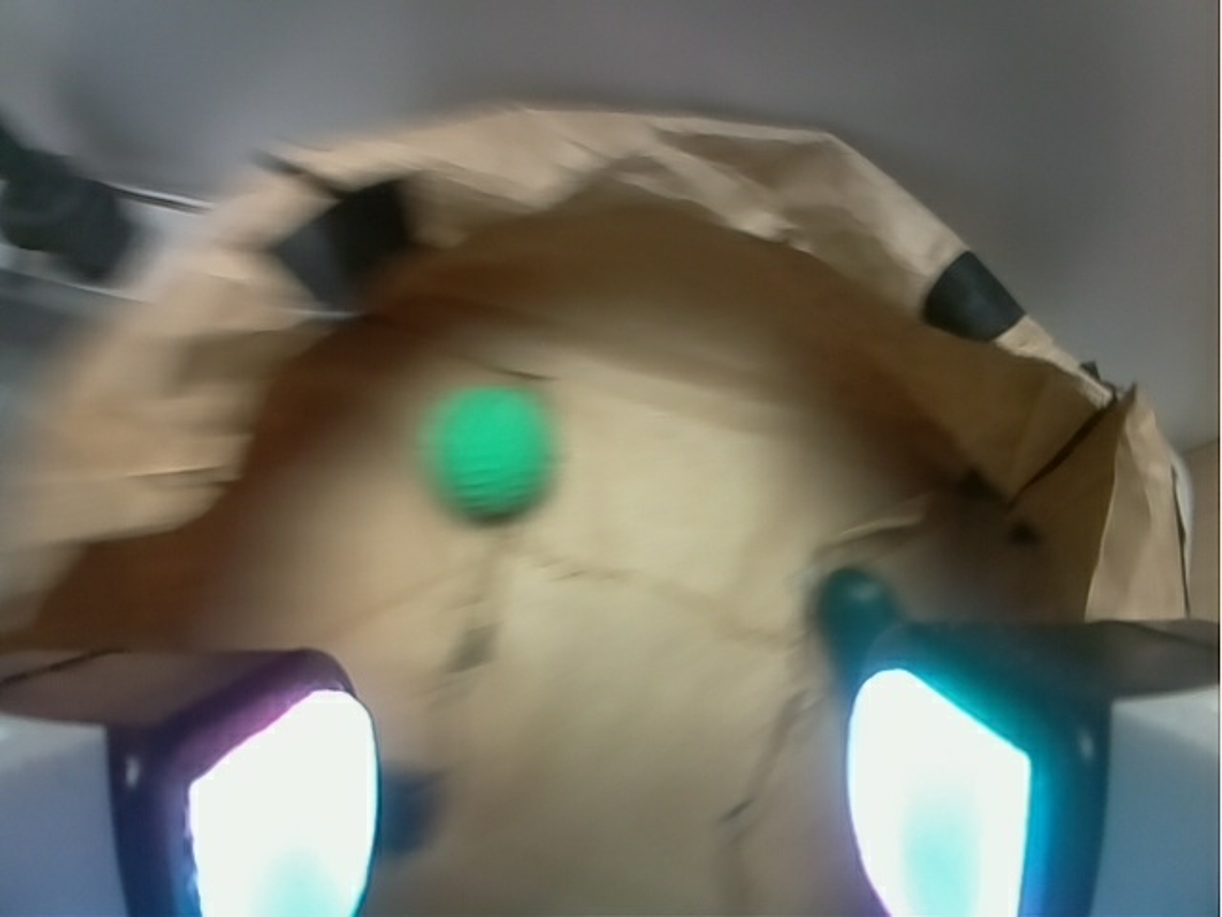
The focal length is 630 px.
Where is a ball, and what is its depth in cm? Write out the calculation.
Pixel: (491, 451)
Edges: (476, 386), (505, 521)
Apparent size = √((505 − 476)² + (521 − 386)²) = 138 px
True size ≈ 4.4 cm
Depth = focal length × true size / apparent size = 630 × 4.4 / 138 = 20.1 cm
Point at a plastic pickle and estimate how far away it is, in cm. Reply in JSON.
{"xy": [854, 602], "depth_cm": 20.0}
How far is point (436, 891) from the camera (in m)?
0.19
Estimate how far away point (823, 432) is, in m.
0.22
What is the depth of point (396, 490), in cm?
21.8
